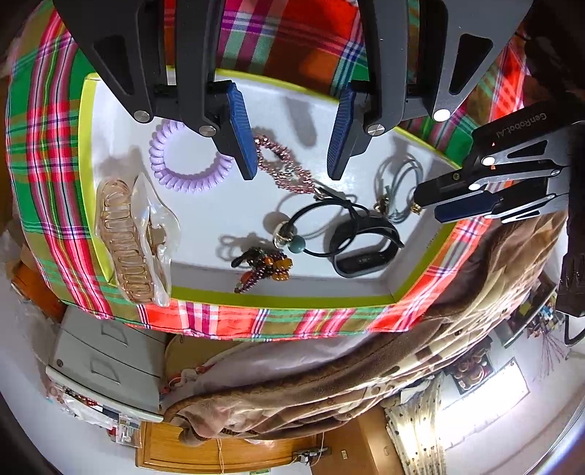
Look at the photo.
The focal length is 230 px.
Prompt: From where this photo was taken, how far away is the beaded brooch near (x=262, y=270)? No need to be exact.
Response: about 6 inches

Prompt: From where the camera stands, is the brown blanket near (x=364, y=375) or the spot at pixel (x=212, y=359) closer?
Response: the brown blanket near (x=364, y=375)

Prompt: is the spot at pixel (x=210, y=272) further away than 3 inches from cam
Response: yep

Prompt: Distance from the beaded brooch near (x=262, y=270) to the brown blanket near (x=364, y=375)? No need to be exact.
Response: about 17 inches

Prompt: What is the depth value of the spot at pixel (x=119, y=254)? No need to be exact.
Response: about 4 inches

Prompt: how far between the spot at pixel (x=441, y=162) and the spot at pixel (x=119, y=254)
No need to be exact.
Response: about 10 inches

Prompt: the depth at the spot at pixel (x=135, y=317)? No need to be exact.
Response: about 8 inches

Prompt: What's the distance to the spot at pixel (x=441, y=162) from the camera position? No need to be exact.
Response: about 6 inches

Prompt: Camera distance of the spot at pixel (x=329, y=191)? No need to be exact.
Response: about 6 inches

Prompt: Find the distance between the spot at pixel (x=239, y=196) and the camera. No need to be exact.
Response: about 6 inches

